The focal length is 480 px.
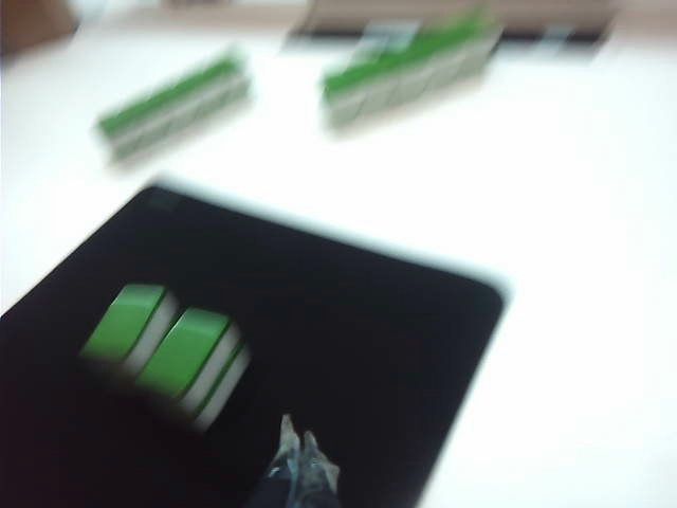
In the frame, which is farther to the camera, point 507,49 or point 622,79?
point 507,49

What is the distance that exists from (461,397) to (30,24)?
882 millimetres

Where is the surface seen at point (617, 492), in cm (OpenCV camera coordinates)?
(12.9, 11.4, 22.9)

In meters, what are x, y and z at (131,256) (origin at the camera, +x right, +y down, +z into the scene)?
(-0.180, 0.004, 0.409)

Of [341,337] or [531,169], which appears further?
[531,169]

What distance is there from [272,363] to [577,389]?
0.180 m

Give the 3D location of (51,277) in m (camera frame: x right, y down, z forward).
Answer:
(-0.251, 0.022, 0.413)

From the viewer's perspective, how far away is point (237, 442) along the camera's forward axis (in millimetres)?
281

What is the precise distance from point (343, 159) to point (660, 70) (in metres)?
0.289

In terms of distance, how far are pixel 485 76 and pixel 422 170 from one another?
14.3 centimetres

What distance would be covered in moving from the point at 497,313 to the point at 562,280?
4.9 centimetres

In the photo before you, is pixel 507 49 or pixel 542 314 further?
pixel 507 49

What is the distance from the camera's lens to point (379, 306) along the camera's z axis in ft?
1.060

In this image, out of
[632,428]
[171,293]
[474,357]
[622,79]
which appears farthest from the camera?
[622,79]

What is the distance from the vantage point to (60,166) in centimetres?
54.2

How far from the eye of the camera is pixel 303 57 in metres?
0.586

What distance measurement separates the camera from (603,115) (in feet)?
1.314

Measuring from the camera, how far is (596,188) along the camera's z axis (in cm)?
35.3

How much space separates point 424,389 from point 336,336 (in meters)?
0.068

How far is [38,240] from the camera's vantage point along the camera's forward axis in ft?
1.504

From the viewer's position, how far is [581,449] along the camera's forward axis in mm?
244

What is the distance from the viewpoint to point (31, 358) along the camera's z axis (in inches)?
14.03

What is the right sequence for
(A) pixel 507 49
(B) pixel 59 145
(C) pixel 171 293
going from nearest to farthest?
(C) pixel 171 293
(A) pixel 507 49
(B) pixel 59 145
